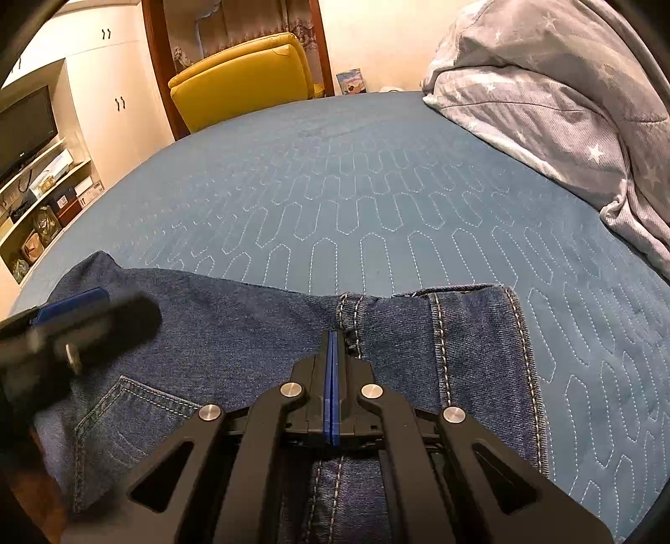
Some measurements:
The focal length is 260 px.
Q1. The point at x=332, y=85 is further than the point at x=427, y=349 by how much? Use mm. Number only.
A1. 1484

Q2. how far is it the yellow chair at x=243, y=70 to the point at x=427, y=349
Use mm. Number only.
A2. 1545

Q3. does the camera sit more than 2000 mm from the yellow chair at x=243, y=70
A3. No

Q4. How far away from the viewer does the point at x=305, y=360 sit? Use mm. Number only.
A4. 96

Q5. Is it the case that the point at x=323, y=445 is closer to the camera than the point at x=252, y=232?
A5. Yes

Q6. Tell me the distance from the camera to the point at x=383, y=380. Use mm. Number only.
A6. 101

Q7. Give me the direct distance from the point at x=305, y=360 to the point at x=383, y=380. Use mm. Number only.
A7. 33

